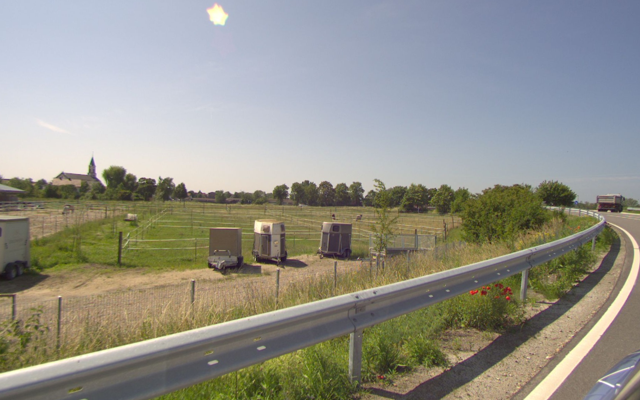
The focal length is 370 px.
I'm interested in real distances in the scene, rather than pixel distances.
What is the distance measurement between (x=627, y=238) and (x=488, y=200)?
49.2 ft

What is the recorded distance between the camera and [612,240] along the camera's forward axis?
13.1 meters

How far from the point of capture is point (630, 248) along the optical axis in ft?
37.1

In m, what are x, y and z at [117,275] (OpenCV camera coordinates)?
(-10.17, 3.67, 18.35)

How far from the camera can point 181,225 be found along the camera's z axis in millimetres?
47785

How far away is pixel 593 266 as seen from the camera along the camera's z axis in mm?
8665

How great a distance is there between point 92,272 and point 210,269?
593cm

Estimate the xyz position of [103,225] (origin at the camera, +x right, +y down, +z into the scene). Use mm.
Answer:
(-24841, 2816, 41665)

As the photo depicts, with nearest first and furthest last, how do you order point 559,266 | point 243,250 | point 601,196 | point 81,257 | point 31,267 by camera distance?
point 559,266 < point 31,267 < point 81,257 < point 243,250 < point 601,196

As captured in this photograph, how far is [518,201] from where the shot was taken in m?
29.3

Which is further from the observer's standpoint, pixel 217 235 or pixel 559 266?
pixel 217 235

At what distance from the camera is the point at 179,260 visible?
80.4ft

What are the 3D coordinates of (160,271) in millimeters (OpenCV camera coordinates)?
(-8631, 3725, 19796)

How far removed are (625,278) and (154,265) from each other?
22856 mm

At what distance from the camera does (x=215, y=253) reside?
21208 mm

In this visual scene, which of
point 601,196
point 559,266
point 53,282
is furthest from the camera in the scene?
point 601,196

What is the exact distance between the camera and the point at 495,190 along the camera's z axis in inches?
1212

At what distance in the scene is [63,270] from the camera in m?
18.8

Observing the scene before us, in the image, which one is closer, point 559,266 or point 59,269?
point 559,266

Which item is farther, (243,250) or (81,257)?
(243,250)

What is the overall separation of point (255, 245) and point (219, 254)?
5.33 metres

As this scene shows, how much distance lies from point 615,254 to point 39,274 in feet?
75.9

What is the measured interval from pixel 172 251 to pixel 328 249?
12000 mm
